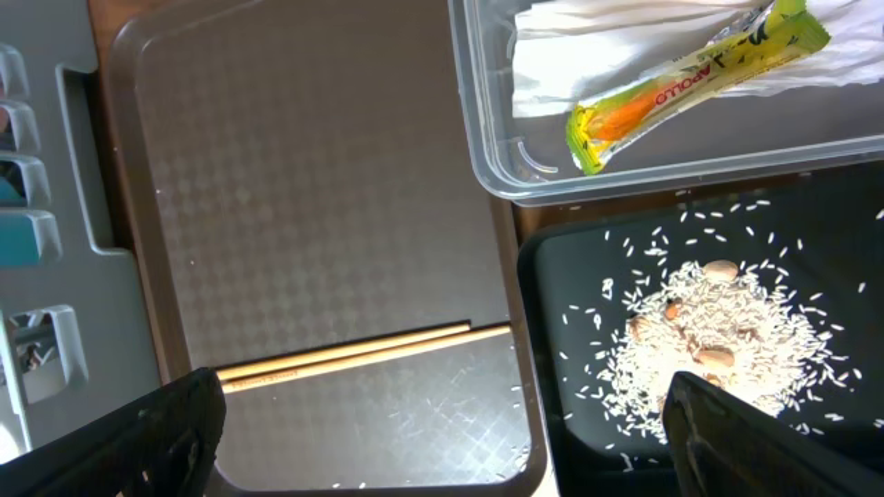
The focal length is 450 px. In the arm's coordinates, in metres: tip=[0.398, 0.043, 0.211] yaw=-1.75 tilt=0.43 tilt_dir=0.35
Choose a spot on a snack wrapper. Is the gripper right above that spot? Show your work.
Snack wrapper: at (612, 118)
Going straight down, the gripper lands at: (511, 281)
Gap right in the image ~ 0.059 m
Gap up in the image ~ 0.100 m
Image right, in the arm's axes = (cos(yaw), sin(yaw)) = (cos(-1.75), sin(-1.75)) = (-0.178, -0.984)
Image up, in the arm's axes = (-sin(yaw), cos(yaw)) = (0.984, -0.178)
Move = gap right * image right + gap up * image up = 0.059 * (-0.178, -0.984) + 0.100 * (0.984, -0.178) = (0.088, -0.076) m
Target = tip + move = (0.398, 0.043) + (0.088, -0.076) = (0.486, -0.033) m
Length of the move = sqrt(0.088**2 + (-0.076)**2) = 0.116 m
Lined up (within 0.02 m)? 0.116 >= 0.02, so no
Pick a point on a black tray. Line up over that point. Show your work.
Black tray: at (821, 211)
Going straight down, the gripper lands at: (511, 281)
Gap right in the image ~ 0.177 m
Gap up in the image ~ 0.046 m
Image right, in the arm's axes = (cos(yaw), sin(yaw)) = (cos(-1.75), sin(-1.75)) = (-0.178, -0.984)
Image up, in the arm's axes = (-sin(yaw), cos(yaw)) = (0.984, -0.178)
Move = gap right * image right + gap up * image up = 0.177 * (-0.178, -0.984) + 0.046 * (0.984, -0.178) = (0.014, -0.182) m
Target = tip + move = (0.398, 0.043) + (0.014, -0.182) = (0.412, -0.139) m
Length of the move = sqrt(0.014**2 + (-0.182)**2) = 0.183 m
Lined up already (within 0.02 m)? 0.183 >= 0.02, so no
